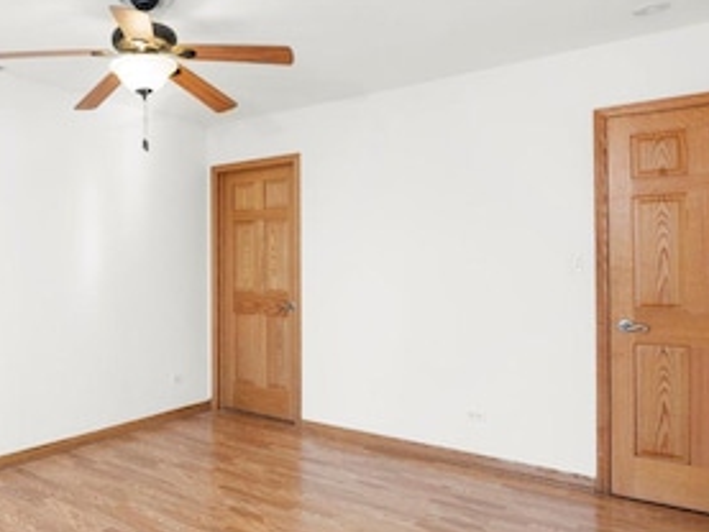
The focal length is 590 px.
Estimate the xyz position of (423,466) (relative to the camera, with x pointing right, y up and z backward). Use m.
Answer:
(0.36, -1.35, -4.29)

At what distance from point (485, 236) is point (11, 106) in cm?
331

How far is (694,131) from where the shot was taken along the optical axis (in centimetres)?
386

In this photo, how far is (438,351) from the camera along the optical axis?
4471mm

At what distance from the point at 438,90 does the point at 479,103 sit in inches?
12.0

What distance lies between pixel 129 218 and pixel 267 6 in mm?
2304

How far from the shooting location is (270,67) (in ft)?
12.7

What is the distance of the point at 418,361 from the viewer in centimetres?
454

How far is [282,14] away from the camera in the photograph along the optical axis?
3089mm

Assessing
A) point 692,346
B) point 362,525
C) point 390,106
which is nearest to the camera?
point 362,525

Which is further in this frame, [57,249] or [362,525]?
[57,249]

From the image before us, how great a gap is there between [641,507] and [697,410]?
0.60m

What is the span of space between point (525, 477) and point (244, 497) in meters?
1.80

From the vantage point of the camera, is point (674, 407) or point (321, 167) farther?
point (321, 167)

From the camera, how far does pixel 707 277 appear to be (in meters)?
3.83

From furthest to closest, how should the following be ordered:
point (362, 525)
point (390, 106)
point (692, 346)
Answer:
point (390, 106), point (692, 346), point (362, 525)

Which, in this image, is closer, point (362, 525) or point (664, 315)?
point (362, 525)

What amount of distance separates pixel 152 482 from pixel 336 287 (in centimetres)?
210

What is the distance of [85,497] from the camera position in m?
3.15

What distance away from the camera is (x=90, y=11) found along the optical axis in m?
2.74

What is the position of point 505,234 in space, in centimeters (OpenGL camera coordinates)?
(85, 21, -427)

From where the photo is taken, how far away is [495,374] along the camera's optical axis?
4299mm

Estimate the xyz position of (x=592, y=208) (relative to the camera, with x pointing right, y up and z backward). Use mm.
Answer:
(1265, 342, -4047)
